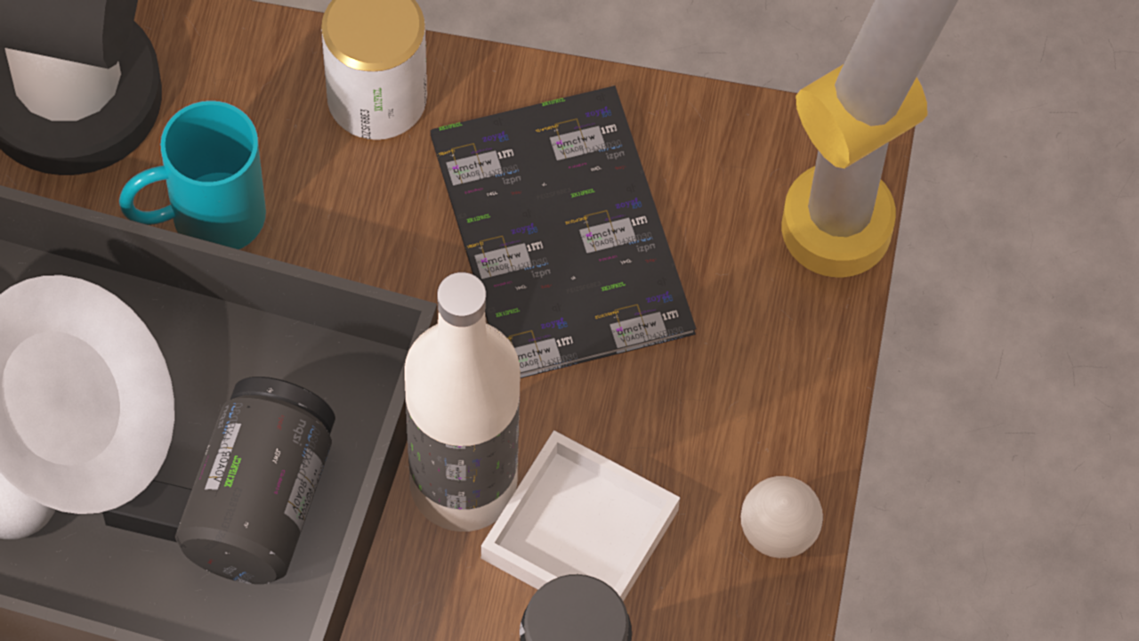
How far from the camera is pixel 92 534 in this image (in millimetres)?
2418

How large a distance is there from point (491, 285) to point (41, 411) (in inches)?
13.70

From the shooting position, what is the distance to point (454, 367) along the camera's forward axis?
2.229 metres

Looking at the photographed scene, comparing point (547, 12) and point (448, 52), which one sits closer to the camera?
point (448, 52)

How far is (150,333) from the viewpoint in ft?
8.157

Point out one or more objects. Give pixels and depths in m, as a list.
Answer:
- can (375, 65): 2.465 m
- ball (781, 516): 2.380 m

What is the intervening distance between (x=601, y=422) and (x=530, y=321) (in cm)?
9.0

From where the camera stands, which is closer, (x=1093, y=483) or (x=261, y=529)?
(x=261, y=529)

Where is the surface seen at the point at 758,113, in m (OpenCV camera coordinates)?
(0.141, -0.154, 2.580)

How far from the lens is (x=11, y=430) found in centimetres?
233.5

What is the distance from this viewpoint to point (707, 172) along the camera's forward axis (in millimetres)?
2557

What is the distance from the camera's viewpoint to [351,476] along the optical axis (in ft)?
8.011

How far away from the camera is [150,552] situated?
2.413 meters

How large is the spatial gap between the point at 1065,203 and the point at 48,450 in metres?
1.311

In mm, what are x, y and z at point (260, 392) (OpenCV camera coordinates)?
(-213, 49, 2386)

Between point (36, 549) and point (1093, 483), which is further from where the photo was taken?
point (1093, 483)

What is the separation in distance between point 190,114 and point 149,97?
0.089 metres

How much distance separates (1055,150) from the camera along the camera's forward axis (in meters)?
3.368
